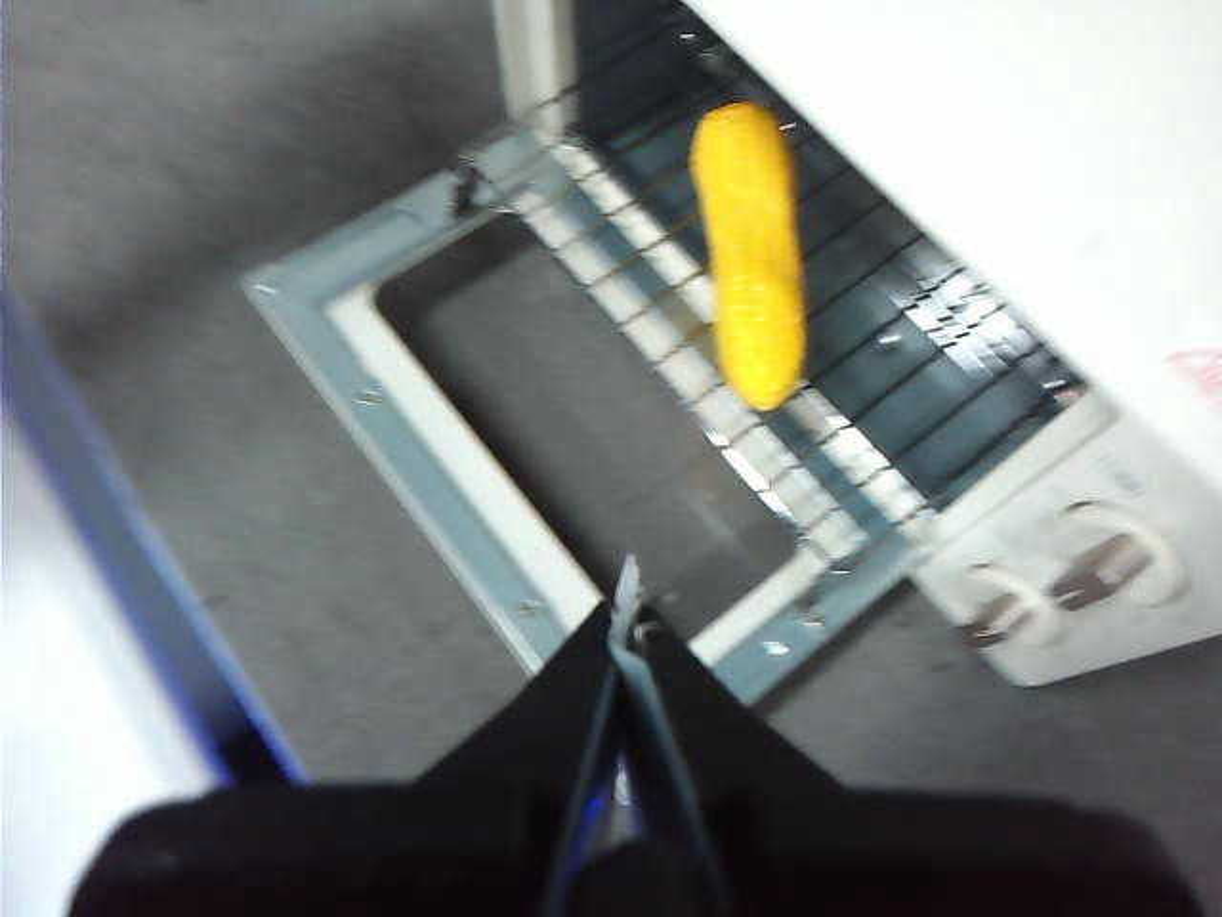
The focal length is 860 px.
Input: What size is the corn at column 749, row 249 along its longest edge?
Output: 12.8 cm
Input: In this picture, how far from the camera is the corn at column 749, row 249?
Output: 33.4 cm
Input: Teleop here, how wide is the corn at column 749, row 249 so I can set the jaws?
Output: 3.7 cm
